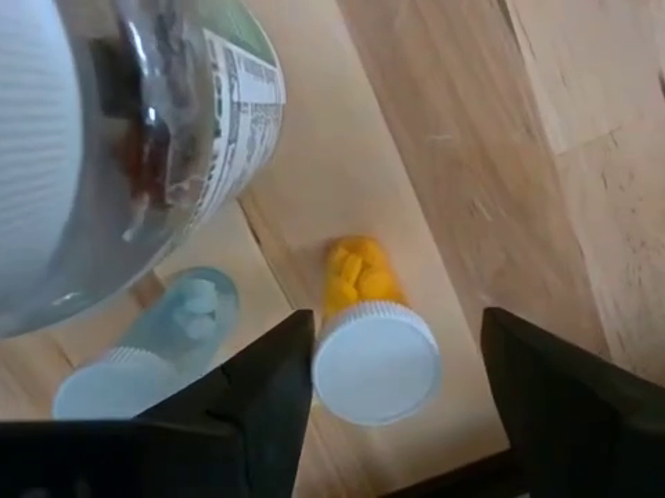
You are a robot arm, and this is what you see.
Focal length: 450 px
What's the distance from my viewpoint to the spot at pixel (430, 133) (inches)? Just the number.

5.2

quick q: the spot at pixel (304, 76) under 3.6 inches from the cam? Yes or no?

No

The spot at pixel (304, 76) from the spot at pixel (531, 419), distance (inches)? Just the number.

4.1

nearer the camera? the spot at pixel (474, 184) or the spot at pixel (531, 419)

spot at pixel (531, 419)

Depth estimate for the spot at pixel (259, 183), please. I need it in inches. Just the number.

5.5

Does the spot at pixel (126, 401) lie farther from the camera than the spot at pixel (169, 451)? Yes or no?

Yes

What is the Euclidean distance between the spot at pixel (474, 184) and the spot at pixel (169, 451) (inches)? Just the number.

4.6

